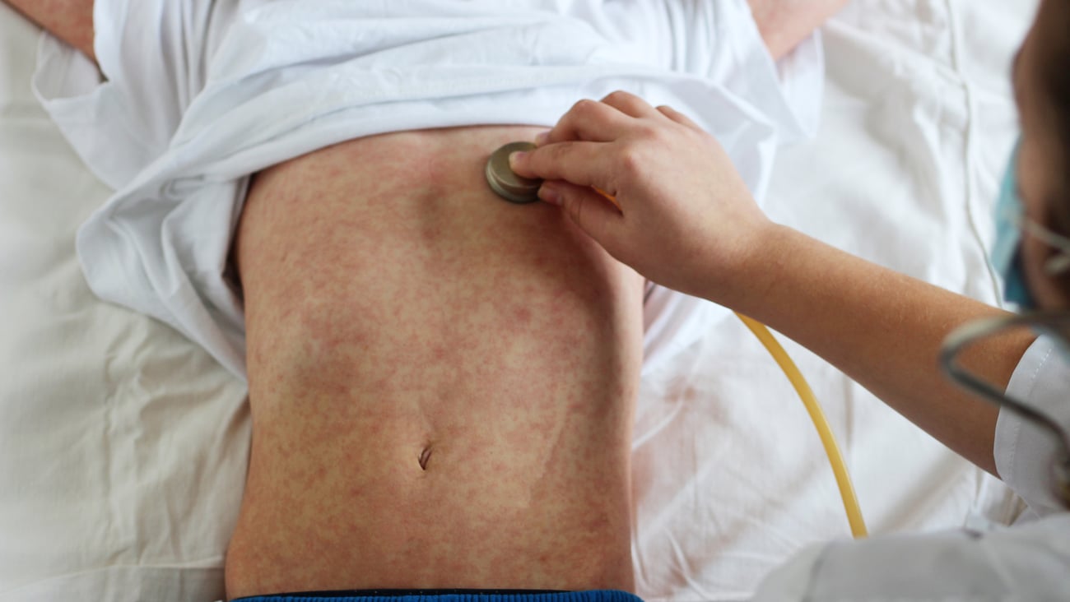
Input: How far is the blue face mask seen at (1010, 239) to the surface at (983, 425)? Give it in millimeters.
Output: 252 mm
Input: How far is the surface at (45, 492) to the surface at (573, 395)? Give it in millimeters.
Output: 467 mm
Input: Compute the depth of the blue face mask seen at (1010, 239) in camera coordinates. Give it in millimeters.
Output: 695 mm
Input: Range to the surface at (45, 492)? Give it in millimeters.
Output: 1037 mm
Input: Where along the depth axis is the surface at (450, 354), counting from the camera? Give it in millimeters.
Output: 1002 mm
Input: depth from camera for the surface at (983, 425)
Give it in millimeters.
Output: 902 mm
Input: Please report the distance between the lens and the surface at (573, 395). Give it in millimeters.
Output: 1009 mm
